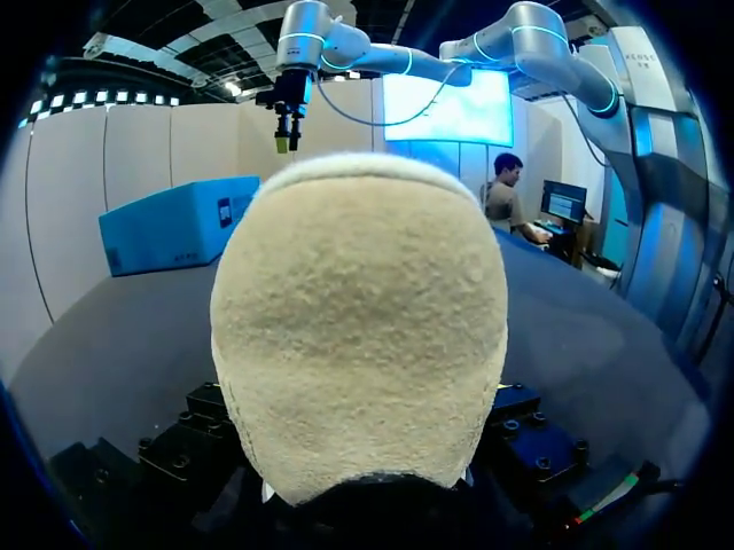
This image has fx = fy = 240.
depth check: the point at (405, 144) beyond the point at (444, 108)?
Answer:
Yes.
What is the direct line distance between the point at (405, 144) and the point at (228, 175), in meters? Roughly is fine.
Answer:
1.9
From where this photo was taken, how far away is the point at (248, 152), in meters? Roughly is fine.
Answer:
2.2
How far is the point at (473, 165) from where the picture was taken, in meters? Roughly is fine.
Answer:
1.9
